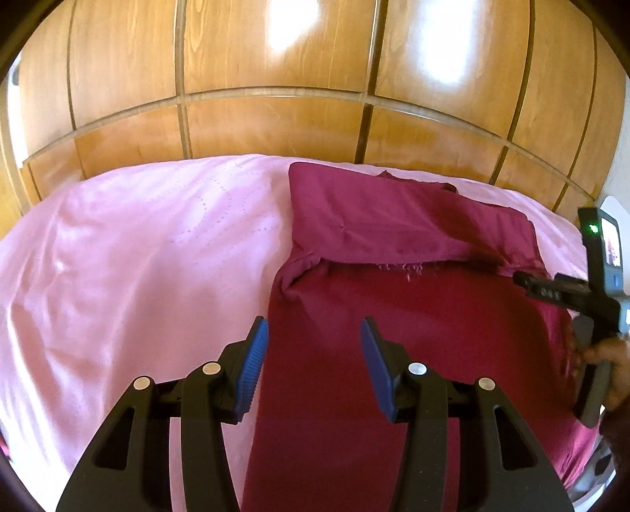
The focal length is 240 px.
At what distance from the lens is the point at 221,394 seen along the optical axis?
0.065m

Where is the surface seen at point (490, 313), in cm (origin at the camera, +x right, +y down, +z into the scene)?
(17.1, 5.4, 18.8)

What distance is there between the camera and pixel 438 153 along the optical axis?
0.459m

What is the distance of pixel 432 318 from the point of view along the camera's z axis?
0.182 meters

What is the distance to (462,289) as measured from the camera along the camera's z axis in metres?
0.209

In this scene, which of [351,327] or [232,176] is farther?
[232,176]

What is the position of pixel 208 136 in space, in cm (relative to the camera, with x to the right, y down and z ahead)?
(-23.0, -26.2, 42.9)

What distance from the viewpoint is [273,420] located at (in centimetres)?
12.3

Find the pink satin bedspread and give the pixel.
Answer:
(138, 256)

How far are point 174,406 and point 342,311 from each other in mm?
143

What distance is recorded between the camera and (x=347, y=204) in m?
0.265

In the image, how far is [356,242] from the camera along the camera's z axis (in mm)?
229

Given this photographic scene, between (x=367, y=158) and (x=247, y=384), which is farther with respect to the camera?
(x=367, y=158)

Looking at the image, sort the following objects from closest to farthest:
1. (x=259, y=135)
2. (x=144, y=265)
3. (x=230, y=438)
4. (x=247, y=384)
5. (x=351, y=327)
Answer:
(x=247, y=384), (x=230, y=438), (x=351, y=327), (x=144, y=265), (x=259, y=135)

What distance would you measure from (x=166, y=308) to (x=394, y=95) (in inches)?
19.93

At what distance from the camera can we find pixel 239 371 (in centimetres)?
7.4

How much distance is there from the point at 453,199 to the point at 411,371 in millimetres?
291

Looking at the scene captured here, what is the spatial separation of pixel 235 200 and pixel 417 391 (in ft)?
0.980
